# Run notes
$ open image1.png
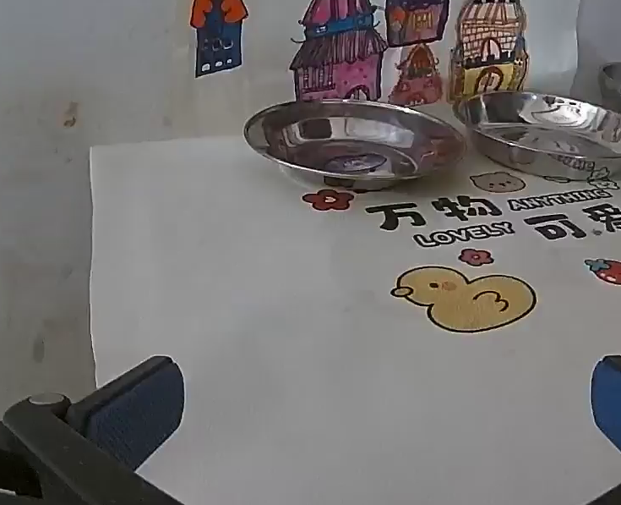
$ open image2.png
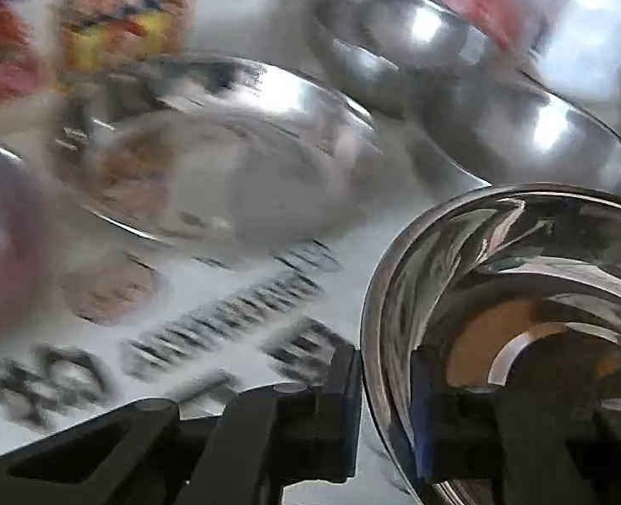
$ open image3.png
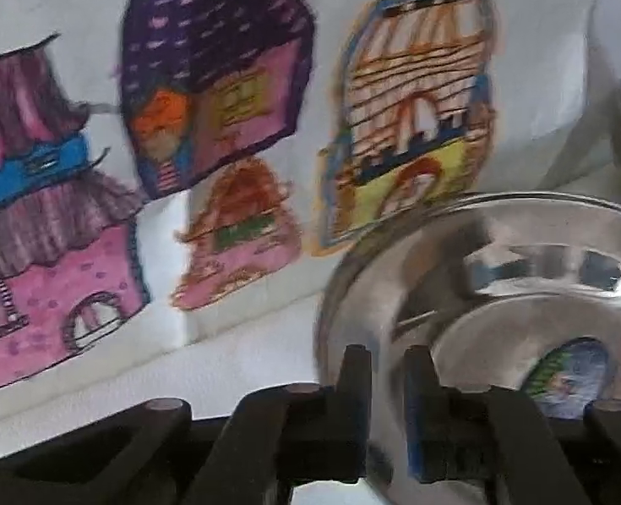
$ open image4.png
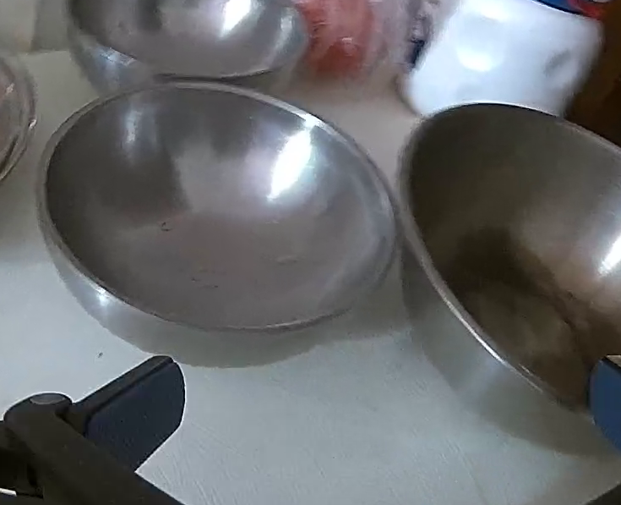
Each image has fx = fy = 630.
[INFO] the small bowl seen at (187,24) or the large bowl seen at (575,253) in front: large bowl
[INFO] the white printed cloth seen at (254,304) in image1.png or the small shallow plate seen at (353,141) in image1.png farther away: small shallow plate
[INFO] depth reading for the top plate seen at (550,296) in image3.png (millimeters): 220
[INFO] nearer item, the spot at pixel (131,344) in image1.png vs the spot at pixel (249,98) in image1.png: spot at pixel (131,344) in image1.png
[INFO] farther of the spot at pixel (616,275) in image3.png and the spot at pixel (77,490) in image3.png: spot at pixel (616,275) in image3.png
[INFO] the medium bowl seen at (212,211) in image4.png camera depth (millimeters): 245
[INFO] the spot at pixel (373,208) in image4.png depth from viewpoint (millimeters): 228
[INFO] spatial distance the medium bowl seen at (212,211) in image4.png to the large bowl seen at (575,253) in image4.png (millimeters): 167
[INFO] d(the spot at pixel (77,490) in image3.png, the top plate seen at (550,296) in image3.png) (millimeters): 189
